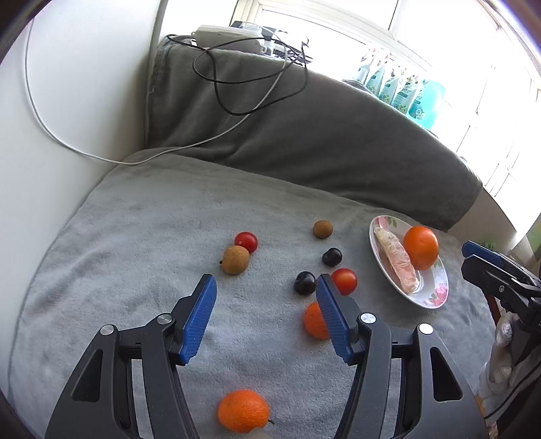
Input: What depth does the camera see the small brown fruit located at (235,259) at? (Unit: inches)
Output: approx. 7.8 in
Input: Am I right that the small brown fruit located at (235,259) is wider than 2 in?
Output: no
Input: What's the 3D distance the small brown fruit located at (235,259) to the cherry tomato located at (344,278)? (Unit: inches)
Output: approx. 4.6 in
